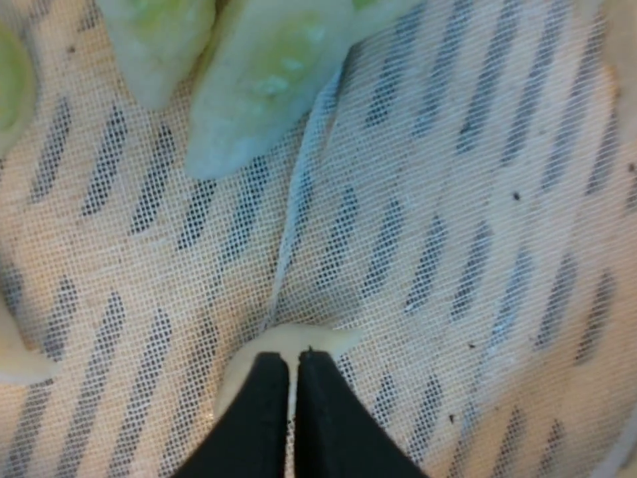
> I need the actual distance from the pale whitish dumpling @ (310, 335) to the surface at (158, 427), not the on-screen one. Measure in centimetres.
5.2 centimetres
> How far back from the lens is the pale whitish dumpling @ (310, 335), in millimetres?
174 millimetres
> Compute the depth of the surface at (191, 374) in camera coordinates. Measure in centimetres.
17.3 centimetres
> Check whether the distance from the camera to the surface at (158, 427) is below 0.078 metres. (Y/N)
N
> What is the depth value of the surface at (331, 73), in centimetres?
16.1 centimetres
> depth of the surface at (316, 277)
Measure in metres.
0.177 metres
